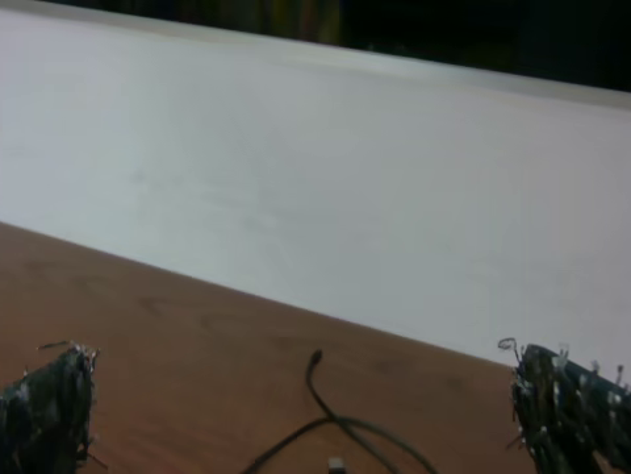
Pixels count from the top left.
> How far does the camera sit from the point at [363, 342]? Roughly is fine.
60 centimeters
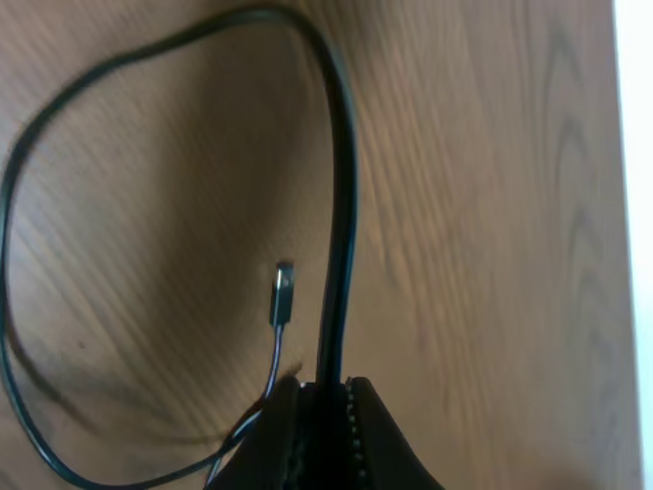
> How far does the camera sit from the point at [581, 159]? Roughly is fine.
47 centimeters
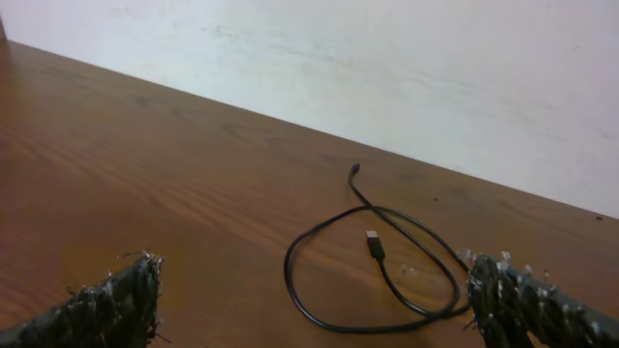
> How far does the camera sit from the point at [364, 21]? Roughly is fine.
53 centimeters
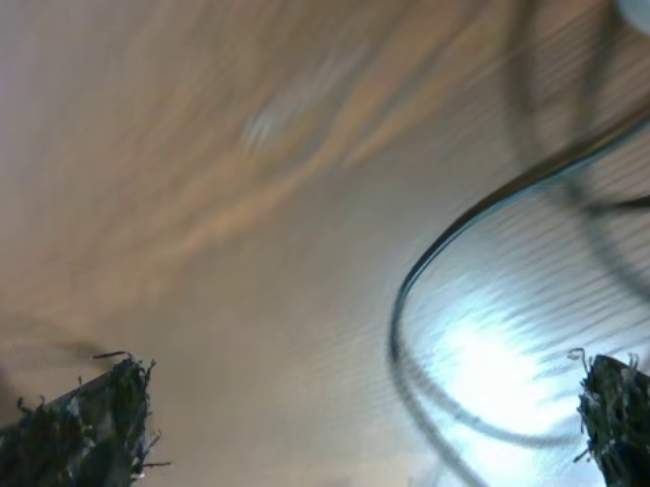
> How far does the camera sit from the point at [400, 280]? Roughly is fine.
24 centimeters
